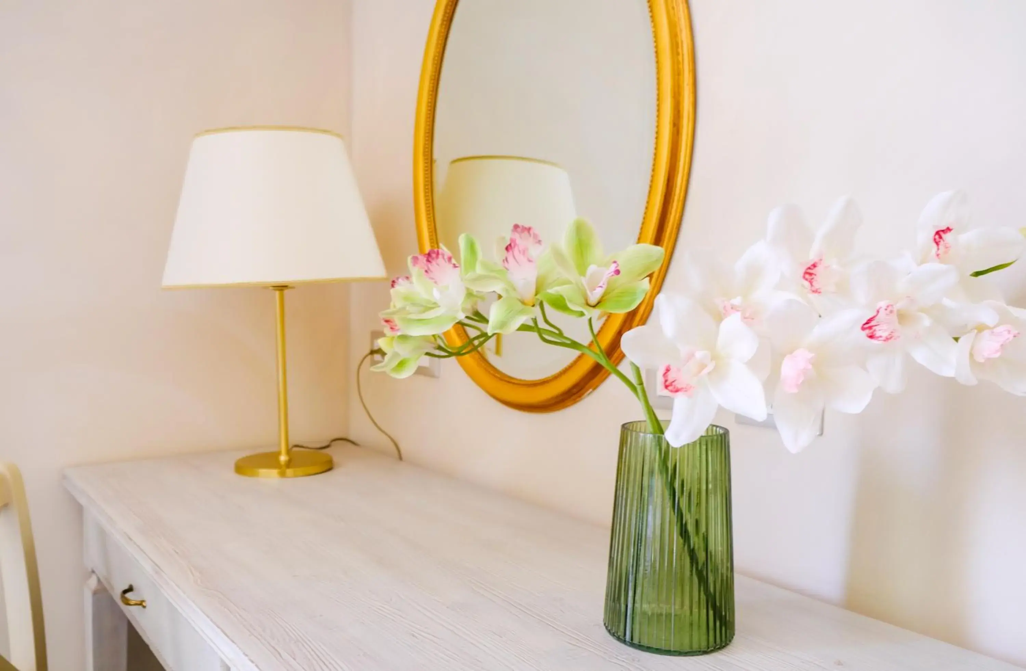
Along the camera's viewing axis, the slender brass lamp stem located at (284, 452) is 1.57 metres out.
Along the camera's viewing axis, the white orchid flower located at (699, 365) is 0.91 metres out.
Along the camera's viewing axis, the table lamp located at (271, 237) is 1.45 metres out.
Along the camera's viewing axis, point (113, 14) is 1.62 metres out.
